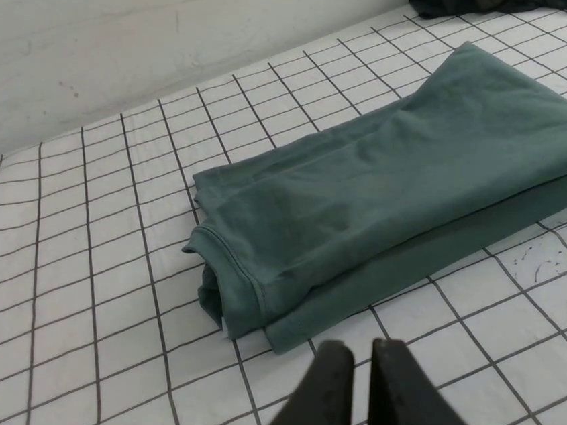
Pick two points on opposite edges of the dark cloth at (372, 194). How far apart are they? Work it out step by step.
True size ~ 32.5 cm
Endpoints: (203, 281), (563, 98)
Apparent size = sqrt((563 - 203)**2 + (281 - 98)**2) = 404 px
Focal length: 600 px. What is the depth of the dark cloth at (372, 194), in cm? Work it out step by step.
Distance = focal length * true size / apparent size = 600 * 32.5 / 404 = 48.3 cm
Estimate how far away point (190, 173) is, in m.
0.608
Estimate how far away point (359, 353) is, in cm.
40.1
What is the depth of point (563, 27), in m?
0.704
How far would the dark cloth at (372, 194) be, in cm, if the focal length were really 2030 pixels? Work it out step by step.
Distance = focal length * true size / apparent size = 2030 * 32.5 / 404 = 163.3 cm
